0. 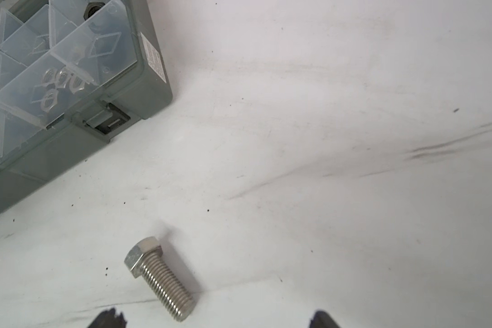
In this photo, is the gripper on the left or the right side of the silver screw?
Right
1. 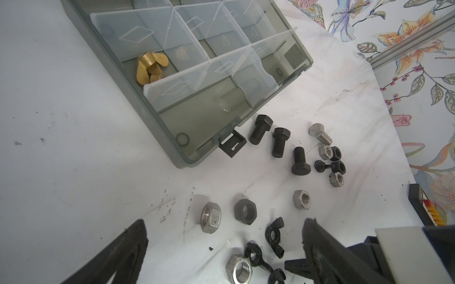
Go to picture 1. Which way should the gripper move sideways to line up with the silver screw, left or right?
Right
